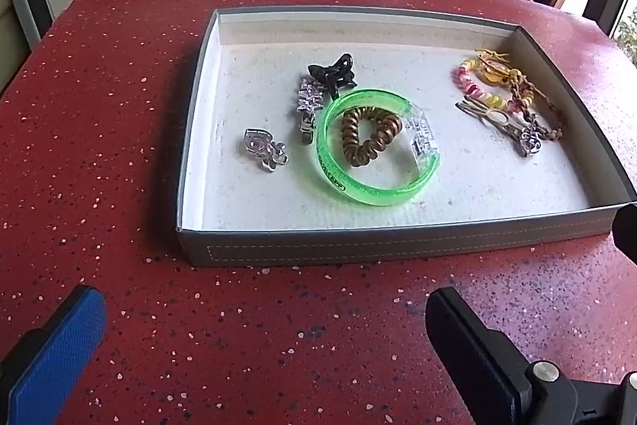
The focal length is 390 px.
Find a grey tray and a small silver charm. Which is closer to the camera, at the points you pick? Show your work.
Grey tray: at (386, 241), depth: about 17.0 cm
Small silver charm: at (264, 149), depth: about 22.9 cm
Comparison: 17.0 < 22.9
Closer to the camera: grey tray
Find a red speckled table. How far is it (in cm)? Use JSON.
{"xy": [236, 400], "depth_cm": 15.0}
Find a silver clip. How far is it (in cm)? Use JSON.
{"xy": [309, 110], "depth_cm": 24.7}
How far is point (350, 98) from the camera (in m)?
0.224
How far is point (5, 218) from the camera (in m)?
0.215
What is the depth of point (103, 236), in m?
0.205
